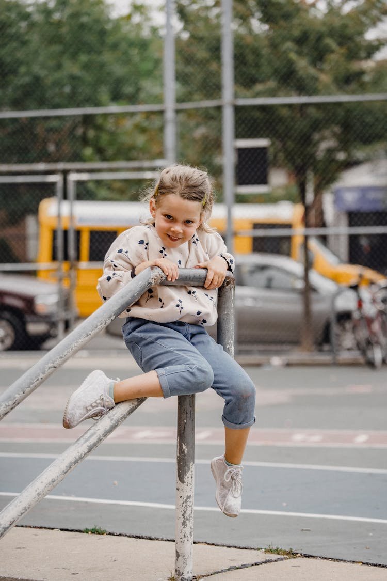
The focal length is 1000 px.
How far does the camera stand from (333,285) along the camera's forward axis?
15.2m

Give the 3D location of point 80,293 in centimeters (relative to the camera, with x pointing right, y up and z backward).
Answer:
(-203, -6, -1789)

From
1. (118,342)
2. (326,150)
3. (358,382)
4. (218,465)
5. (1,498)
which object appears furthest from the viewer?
(118,342)

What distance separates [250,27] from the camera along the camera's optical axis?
13.6 metres

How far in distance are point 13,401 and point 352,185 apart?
14.5 m

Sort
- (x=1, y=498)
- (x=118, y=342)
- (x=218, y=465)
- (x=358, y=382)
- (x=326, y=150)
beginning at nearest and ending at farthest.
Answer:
(x=218, y=465), (x=1, y=498), (x=358, y=382), (x=326, y=150), (x=118, y=342)

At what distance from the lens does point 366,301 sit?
13.7 m

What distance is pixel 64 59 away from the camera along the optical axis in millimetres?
17953

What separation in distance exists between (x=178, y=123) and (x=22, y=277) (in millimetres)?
4848

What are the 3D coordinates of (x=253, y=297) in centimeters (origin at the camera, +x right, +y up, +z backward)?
(90, -11, -1491)

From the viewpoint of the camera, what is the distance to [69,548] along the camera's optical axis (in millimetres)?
4621

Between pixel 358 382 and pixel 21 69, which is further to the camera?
pixel 21 69

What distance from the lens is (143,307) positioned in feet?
12.5

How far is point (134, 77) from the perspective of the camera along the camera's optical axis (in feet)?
65.6

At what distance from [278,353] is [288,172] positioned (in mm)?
2718

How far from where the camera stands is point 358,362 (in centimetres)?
1380

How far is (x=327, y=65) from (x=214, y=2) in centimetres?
178

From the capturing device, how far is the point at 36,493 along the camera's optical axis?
10.9ft

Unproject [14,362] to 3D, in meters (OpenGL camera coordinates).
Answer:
(-2.53, -1.01, -14.02)

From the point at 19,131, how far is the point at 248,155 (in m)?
7.97

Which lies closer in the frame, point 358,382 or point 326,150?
point 358,382

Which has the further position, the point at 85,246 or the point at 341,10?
the point at 85,246

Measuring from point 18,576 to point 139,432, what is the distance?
4500 millimetres
